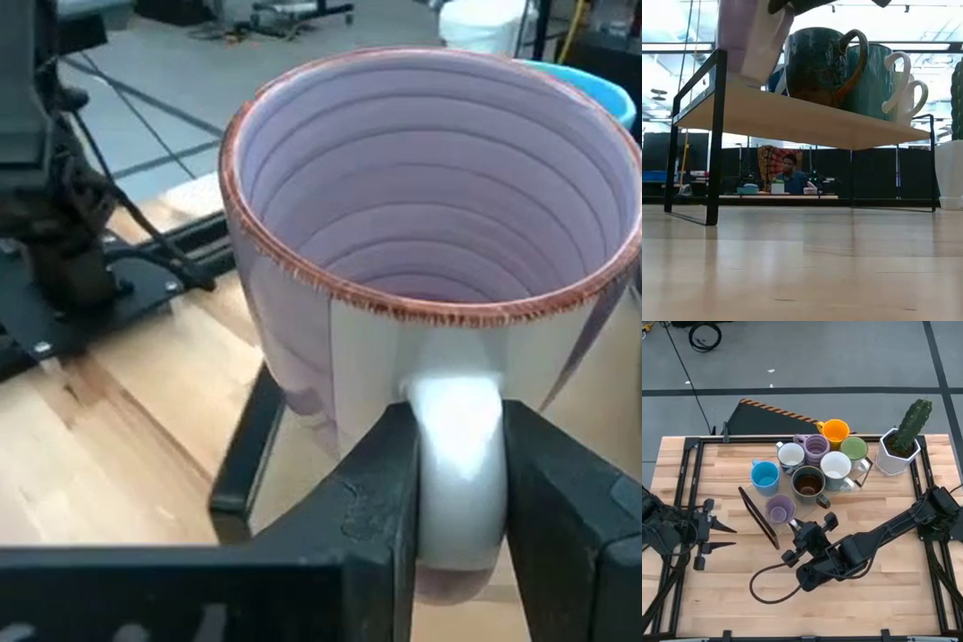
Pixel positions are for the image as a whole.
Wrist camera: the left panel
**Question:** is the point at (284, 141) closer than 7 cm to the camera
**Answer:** Nope

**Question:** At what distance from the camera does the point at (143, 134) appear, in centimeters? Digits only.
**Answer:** 304.4

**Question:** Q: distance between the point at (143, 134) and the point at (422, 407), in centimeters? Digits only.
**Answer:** 321.6

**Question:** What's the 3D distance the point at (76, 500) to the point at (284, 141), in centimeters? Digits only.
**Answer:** 32.3

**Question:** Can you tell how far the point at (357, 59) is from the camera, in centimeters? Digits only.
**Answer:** 14.1

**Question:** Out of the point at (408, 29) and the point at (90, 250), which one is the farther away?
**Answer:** point at (408, 29)

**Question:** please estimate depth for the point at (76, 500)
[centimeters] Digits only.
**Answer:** 38.5

